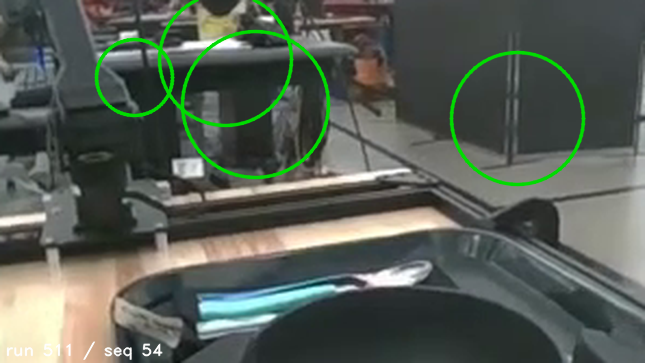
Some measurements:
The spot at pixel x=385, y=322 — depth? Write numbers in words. Three hundred eighty-one millimetres
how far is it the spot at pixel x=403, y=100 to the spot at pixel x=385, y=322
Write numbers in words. Five thousand one hundred fifty-nine millimetres
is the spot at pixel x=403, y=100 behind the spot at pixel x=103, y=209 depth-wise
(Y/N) Y
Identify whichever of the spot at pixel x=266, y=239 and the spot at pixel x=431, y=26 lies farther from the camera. The spot at pixel x=431, y=26
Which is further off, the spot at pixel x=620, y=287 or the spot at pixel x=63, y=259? The spot at pixel x=63, y=259
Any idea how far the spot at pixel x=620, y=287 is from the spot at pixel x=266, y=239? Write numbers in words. Three hundred fifty-seven millimetres
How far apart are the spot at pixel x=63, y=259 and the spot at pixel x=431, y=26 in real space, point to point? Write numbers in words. Four thousand six hundred twenty-five millimetres
